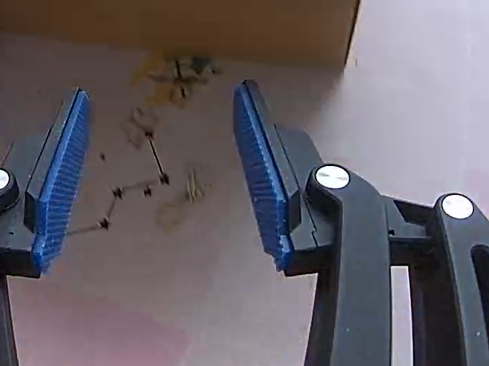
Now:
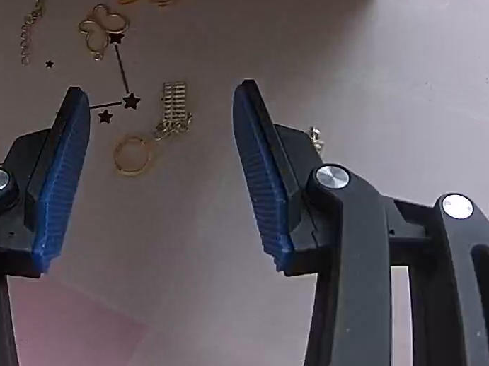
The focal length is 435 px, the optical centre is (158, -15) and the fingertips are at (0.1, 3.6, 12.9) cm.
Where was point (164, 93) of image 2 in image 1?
[188, 171]
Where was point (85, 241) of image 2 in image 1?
[135, 275]
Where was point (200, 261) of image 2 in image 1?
[226, 285]
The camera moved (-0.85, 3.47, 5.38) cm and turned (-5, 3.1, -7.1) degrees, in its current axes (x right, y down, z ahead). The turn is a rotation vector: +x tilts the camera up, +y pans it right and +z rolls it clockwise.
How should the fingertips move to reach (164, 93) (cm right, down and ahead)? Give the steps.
In image 1: (188, 171)
Lens distortion: too large to triangulate
Depth ≈ 14.4 cm
Right of the camera = (x - centre x) * depth / focal length = (164 - 158) * 14.4 / 435 = 0.2 cm
Down from the camera = (y - centre y) * depth / focal length = (93 - (-15)) * 14.4 / 435 = 3.6 cm
Offset = (right, down, depth) - fingertips = (0.2, 3.6, 14.4) - (0.1, 3.6, 12.9) = (0.1, 0.0, 1.5) cm
If I closed now, would that point be between the fingertips? maybe
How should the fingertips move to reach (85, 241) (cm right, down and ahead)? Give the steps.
In image 1: (135, 275)
Lens distortion: too large to triangulate
Depth ≈ 11.9 cm
Right of the camera ≈ -2.3 cm
Down from the camera ≈ 8.1 cm
Offset = (right, down, depth) - fingertips = (-2.3, 8.1, 11.9) - (0.1, 3.6, 12.9) = (-2.4, 4.5, -1.0) cm
If I closed now, would that point be between the fingertips? no
